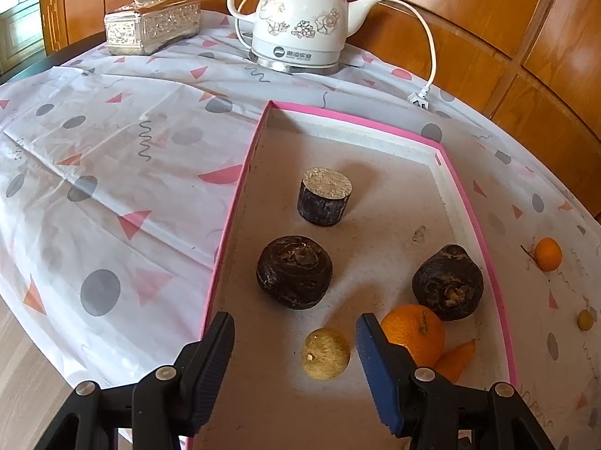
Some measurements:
Input: Estimate the true distance between the orange wedge at pixel (455, 358) and the white kettle at pixel (300, 21).
A: 41.3 cm B: 13.9 cm C: 23.9 cm D: 71.4 cm
Output: A
Input: From where this photo was taken, how far away is the white kettle?
A: 141.6 cm B: 65.1 cm C: 29.9 cm
Output: C
Input: Not the length, the width: how wide is the tan round fruit?
A: 1.2 cm B: 2.3 cm
Output: B
Input: Depth reading at the orange wedge?
A: 13.9 cm B: 27.2 cm C: 38.1 cm D: 19.4 cm
Output: A
Input: Say which is more distant from the camera: the tan round fruit or the silver tissue box.
A: the silver tissue box B: the tan round fruit
Output: A
